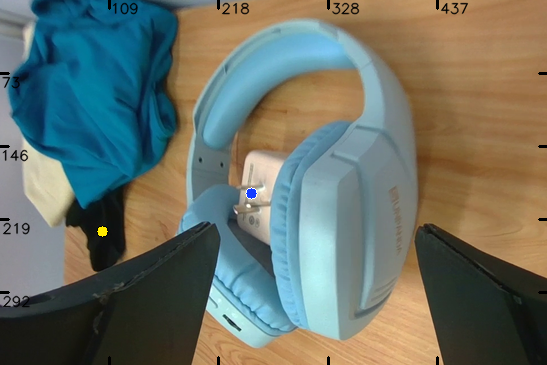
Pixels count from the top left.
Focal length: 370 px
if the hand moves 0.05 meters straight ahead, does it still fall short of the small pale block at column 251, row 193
yes

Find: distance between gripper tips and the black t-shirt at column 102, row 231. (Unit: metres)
0.418 meters

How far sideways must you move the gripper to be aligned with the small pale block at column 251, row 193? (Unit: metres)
0.044 meters to the left

